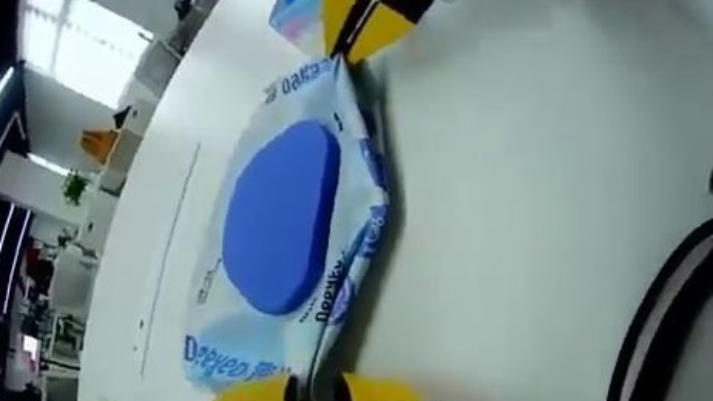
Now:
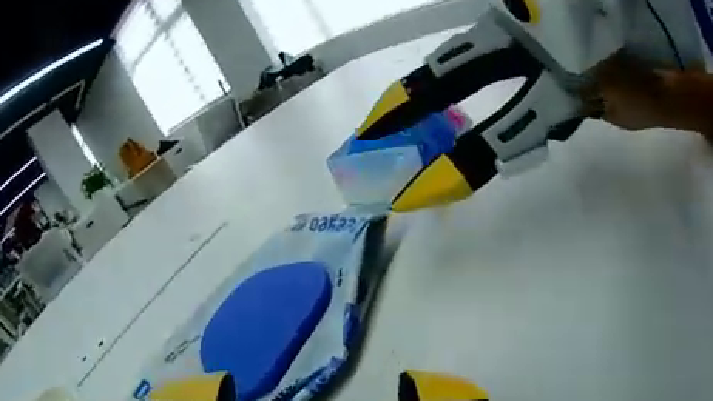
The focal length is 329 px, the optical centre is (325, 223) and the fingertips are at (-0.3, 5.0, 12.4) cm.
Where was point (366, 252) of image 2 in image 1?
[354, 81]
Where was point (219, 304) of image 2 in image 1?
[225, 214]
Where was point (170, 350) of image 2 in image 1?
[199, 289]
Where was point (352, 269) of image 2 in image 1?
[347, 104]
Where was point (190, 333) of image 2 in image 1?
[210, 262]
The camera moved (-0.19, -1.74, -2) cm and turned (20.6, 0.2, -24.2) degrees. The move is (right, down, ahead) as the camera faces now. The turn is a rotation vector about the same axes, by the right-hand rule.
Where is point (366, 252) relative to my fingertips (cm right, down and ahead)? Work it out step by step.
Same point in image 1: (354, 81)
Lens distortion: too large to triangulate
Depth ≈ 25.0 cm
Right of the camera = (x - centre x) · depth / focal length = (366 - 325) · 25.0 / 329 = 3.1 cm
Down from the camera = (y - centre y) · depth / focal length = (252 - 223) · 25.0 / 329 = 2.2 cm
From the fingertips = (right, down, depth) - fingertips = (3.1, 2.2, 25.0) - (-0.3, 5.0, 12.4) = (3.4, -2.8, 12.6) cm
Between the fingers? no
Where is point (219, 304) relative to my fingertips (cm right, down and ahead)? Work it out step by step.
Same point in image 1: (225, 214)
Lens distortion: too large to triangulate
Depth ≈ 25.4 cm
Right of the camera ≈ -8.7 cm
Down from the camera ≈ 6.6 cm
From the fingertips = (right, down, depth) - fingertips = (-8.7, 6.6, 25.4) - (-0.3, 5.0, 12.4) = (-8.4, 1.6, 13.0) cm
Between the fingers? no
